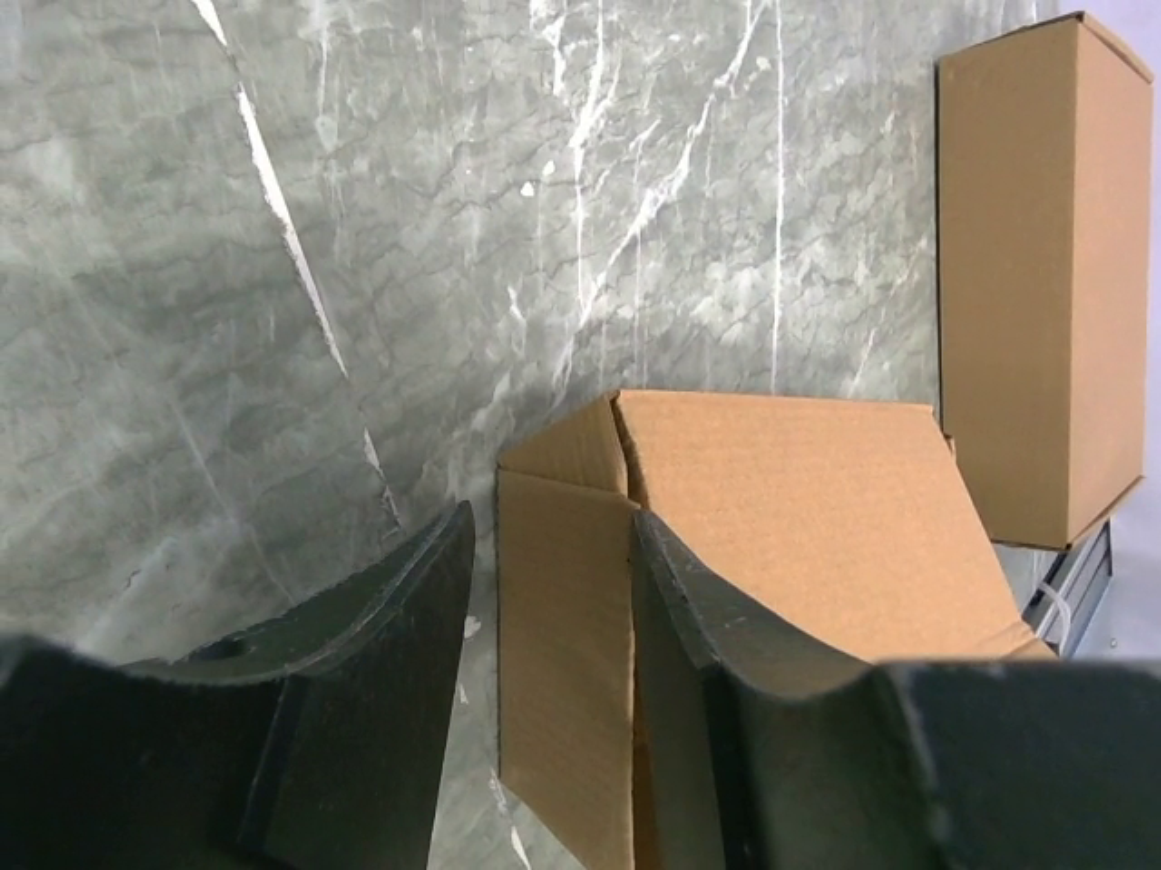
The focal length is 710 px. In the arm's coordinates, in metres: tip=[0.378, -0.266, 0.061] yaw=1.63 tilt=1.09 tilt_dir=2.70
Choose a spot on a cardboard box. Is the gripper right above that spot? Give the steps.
Cardboard box: at (1045, 107)
Spot straight below the gripper: (435, 508)
Offset right in the picture ≈ 0.293 m
Offset up in the picture ≈ 0.182 m
Picture right, in the arm's axes = (cos(yaw), sin(yaw)) = (cos(1.63), sin(1.63)) = (-0.059, 0.998)
Picture up, in the arm's axes = (-sin(yaw), cos(yaw)) = (-0.998, -0.059)
Move = offset right × picture right + offset up × picture up = 0.293 × (-0.059, 0.998) + 0.182 × (-0.998, -0.059) = (-0.199, 0.282) m
New position = tip + move = (0.378, -0.266) + (-0.199, 0.282) = (0.179, 0.016) m
Length of the move = √((-0.199)² + 0.282²) = 0.345 m
Lined up (within 0.02 m)? 0.345 ≥ 0.02, so no
